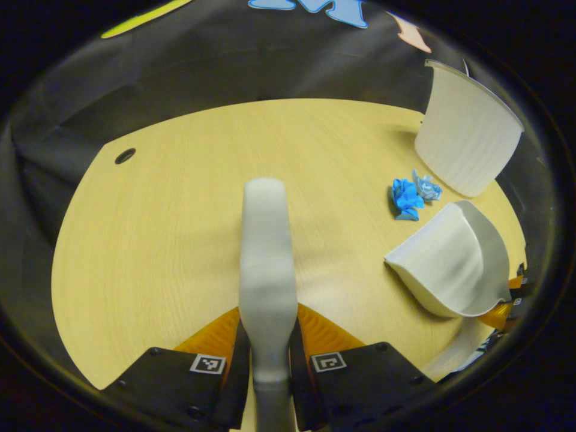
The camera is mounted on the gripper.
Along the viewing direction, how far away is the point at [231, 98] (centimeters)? About 37.3 cm.
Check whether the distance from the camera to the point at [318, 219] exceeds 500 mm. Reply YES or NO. NO.
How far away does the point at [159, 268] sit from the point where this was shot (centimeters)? About 16.5 cm.
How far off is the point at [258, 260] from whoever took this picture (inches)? About 4.4 in.
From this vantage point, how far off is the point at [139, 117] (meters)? About 0.313 m.
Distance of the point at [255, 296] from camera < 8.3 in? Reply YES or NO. YES.
